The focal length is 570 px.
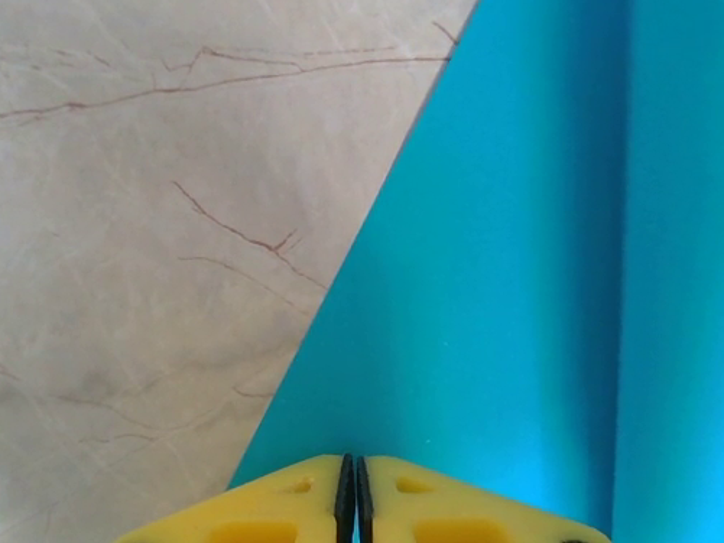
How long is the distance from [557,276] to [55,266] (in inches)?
2.93

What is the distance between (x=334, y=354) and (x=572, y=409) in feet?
0.150

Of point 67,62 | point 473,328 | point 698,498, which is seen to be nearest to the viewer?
point 67,62

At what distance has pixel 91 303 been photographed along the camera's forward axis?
0.241ft

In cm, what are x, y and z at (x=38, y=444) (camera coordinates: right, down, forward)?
(-4.4, 2.4, 7.6)

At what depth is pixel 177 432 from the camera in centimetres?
8.2

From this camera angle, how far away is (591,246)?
3.71 inches

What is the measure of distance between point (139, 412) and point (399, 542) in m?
0.040

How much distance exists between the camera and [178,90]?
0.071 metres

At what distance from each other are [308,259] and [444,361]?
0.028m

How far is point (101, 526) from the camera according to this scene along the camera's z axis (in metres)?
0.082

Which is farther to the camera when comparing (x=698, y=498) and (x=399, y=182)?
(x=698, y=498)

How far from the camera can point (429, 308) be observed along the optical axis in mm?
88

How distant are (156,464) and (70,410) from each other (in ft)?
0.048

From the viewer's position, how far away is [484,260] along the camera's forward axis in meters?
0.089

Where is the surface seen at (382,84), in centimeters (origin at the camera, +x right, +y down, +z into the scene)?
(0.3, -2.6, 7.9)

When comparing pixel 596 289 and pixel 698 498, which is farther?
pixel 698 498

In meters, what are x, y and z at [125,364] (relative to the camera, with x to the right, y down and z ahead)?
(-0.033, 0.013, 0.077)

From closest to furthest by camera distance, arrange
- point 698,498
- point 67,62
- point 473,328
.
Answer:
point 67,62 → point 473,328 → point 698,498

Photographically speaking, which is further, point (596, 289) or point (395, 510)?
point (596, 289)

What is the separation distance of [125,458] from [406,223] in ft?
0.175

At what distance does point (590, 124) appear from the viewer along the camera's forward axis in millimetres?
89

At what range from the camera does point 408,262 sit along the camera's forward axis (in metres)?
0.086
